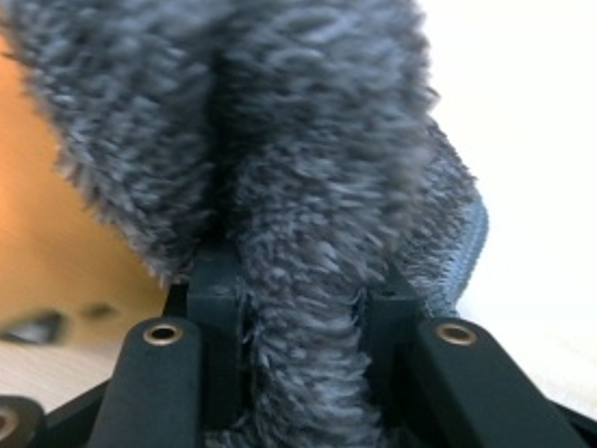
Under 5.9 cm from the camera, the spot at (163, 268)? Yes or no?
no

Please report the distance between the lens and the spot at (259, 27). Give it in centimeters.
6.7 cm

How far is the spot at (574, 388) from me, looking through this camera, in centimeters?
16.0 cm

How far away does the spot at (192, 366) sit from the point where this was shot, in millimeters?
61 mm

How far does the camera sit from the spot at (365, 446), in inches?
2.9 in

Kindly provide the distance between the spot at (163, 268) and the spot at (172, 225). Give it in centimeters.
1.1 cm

